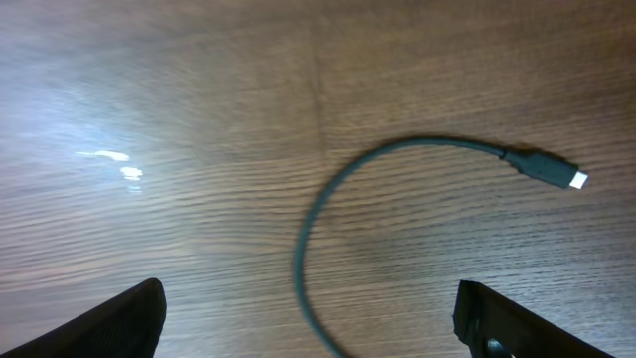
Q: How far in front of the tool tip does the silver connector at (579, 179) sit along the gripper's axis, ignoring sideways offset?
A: ~3 inches
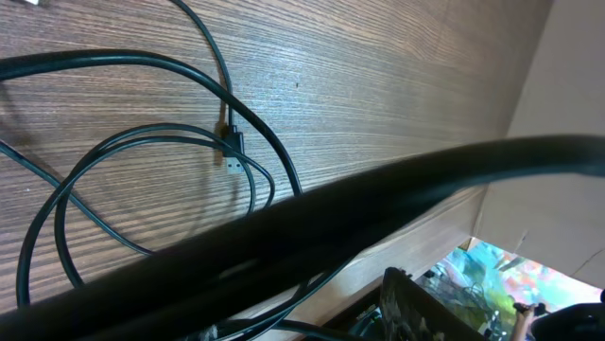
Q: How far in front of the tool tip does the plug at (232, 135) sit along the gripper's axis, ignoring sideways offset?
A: ~5 inches
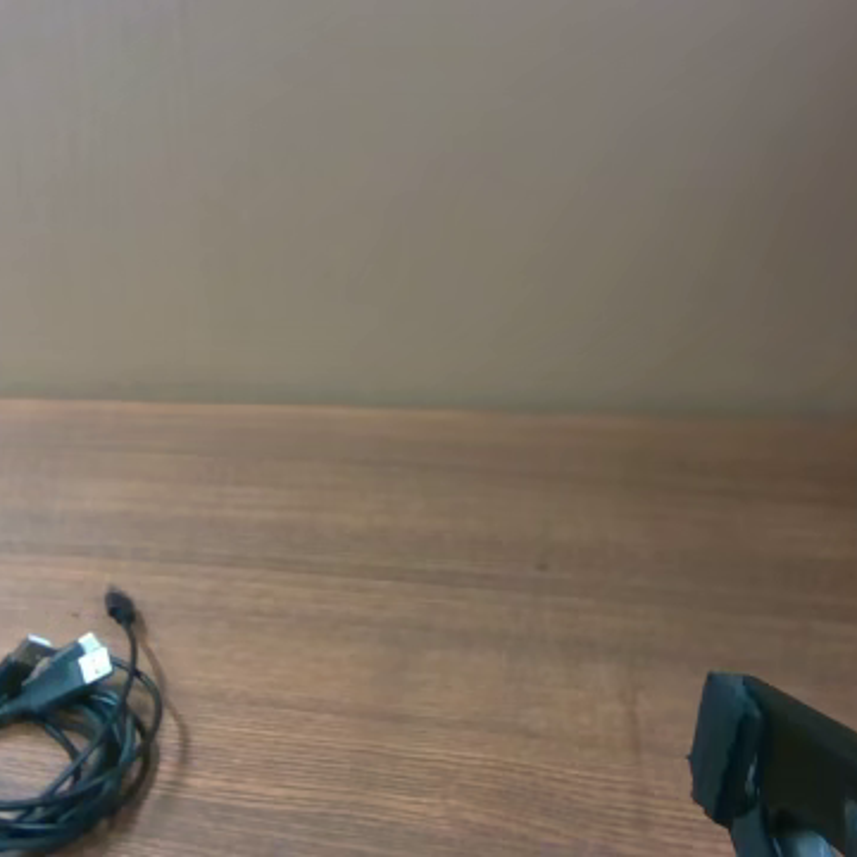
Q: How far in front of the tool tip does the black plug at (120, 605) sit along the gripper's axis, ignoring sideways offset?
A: ~10 inches
